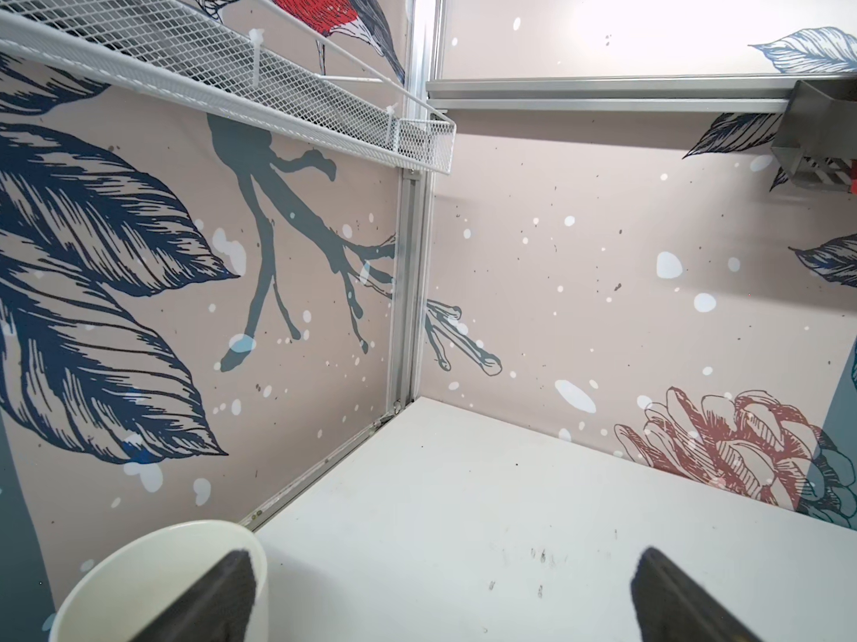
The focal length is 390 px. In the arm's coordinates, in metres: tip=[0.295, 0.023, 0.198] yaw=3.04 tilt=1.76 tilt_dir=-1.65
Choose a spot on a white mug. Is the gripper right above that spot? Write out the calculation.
White mug: pixel (140, 579)
Where the gripper would land: below the image
Error right in the image ≈ -0.138 m
Error up in the image ≈ 0.079 m
Image right, in the arm's axes = (cos(yaw), sin(yaw)) = (cos(3.04), sin(3.04)) = (-0.995, 0.101)
Image up, in the arm's axes = (-sin(yaw), cos(yaw)) = (-0.101, -0.995)
Move = error right × image right + error up × image up = -0.138 × (-0.995, 0.101) + 0.079 × (-0.101, -0.995) = (0.129, -0.093) m
New position = tip + move = (0.295, 0.023) + (0.129, -0.093) = (0.424, -0.070) m
Distance to move = √(0.129² + (-0.093)²) = 0.159 m
Lined up (within 0.02 m)? 0.159 ≥ 0.02, so no
